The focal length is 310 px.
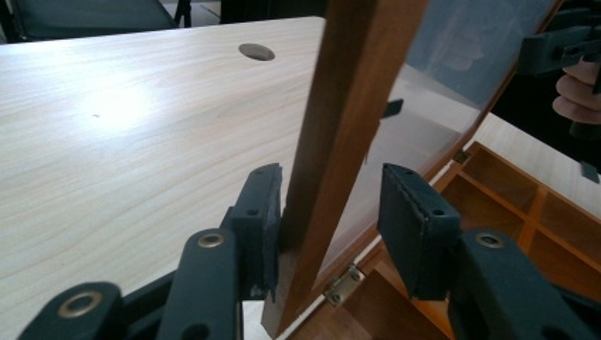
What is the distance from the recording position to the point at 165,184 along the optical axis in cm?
22.4

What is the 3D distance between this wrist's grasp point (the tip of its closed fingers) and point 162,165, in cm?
16.9

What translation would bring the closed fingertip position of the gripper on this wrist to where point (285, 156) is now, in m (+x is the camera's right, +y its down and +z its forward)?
(-0.023, -0.020, 0.167)

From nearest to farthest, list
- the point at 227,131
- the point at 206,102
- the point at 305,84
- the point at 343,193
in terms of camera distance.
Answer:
1. the point at 343,193
2. the point at 227,131
3. the point at 206,102
4. the point at 305,84

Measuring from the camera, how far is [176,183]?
22.8 centimetres

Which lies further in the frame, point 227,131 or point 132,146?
point 227,131

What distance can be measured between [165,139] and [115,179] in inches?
2.14

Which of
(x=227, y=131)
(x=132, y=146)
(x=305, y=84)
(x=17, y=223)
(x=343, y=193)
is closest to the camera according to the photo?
(x=343, y=193)

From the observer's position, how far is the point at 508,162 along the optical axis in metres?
0.279

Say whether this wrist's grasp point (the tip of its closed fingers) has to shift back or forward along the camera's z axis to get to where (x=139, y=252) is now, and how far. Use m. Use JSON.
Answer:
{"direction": "forward", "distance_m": 0.070}

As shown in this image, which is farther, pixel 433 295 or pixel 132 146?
pixel 132 146

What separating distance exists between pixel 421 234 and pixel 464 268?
0.035 ft

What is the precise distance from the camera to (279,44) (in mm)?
455

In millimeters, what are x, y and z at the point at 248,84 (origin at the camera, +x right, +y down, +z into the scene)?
(-60, -99, 353)

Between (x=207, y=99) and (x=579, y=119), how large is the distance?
33.6 centimetres

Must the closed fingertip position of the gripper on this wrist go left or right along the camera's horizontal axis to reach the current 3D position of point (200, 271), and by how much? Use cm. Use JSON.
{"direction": "left", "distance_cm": 2.8}

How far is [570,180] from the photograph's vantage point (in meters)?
0.397

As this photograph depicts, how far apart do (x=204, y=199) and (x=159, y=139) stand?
0.073m

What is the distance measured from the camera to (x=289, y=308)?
0.100 metres

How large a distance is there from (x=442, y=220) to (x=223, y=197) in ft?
0.612

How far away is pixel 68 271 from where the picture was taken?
167 mm

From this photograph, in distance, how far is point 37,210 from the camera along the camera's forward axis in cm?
18.6

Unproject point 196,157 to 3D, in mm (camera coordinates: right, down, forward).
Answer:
(-85, -10, 251)

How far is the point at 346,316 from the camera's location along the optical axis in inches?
7.41

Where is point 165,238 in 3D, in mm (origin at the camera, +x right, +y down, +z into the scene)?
(-86, 44, 195)

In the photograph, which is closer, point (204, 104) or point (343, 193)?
point (343, 193)

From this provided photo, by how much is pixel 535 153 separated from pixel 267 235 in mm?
490
